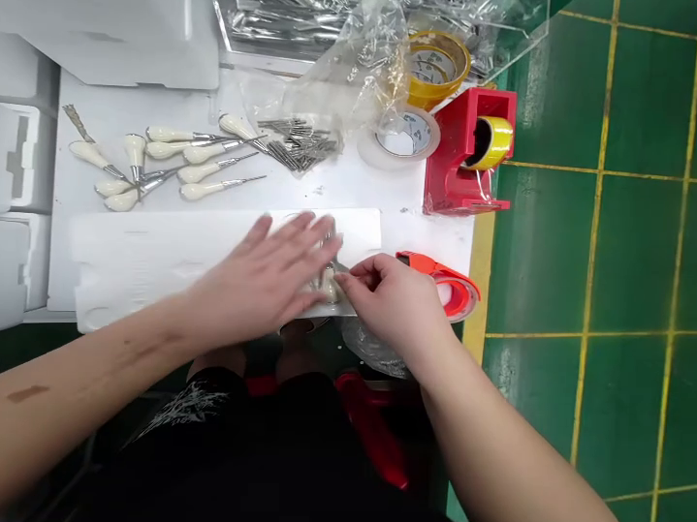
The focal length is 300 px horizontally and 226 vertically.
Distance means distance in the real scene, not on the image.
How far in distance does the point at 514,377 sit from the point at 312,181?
57.6 centimetres

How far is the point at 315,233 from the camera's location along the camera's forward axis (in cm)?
28.3

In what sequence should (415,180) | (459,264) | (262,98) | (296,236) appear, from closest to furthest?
(296,236)
(262,98)
(415,180)
(459,264)

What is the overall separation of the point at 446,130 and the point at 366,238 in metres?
0.25

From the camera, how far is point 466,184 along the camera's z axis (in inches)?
16.68

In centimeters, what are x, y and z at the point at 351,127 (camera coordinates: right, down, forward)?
(0.4, -21.9, 35.2)

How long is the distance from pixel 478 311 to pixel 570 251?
0.23 m

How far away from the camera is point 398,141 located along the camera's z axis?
443mm

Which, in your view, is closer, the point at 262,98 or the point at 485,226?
the point at 262,98

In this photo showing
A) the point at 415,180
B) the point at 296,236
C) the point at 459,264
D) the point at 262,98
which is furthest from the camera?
the point at 459,264

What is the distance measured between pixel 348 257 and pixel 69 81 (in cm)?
48.0

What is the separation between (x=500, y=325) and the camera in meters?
0.56

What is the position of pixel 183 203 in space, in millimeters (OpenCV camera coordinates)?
(-234, -108, 407)

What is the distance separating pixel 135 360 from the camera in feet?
0.70

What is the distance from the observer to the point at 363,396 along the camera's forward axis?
1.10m

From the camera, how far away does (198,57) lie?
29.7cm

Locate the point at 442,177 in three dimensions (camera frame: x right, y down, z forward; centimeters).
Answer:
(13.3, -15.9, 42.0)

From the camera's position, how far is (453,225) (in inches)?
19.14

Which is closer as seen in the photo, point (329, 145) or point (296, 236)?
point (296, 236)

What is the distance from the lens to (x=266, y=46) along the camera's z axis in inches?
14.54

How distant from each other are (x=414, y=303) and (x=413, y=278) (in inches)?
1.19

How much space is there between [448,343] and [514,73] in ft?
1.91

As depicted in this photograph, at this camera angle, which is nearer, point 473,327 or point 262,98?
point 262,98
